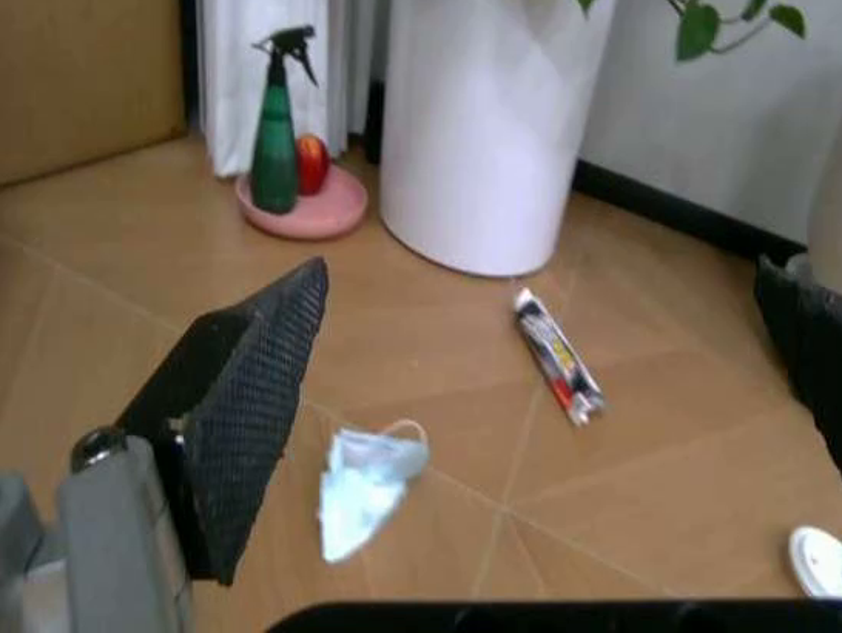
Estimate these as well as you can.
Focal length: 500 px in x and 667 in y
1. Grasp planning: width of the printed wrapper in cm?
approx. 5.0cm
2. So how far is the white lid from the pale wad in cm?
approx. 49.5cm
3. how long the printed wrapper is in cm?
approx. 19.4cm
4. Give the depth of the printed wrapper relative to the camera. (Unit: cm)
approx. 67.1cm
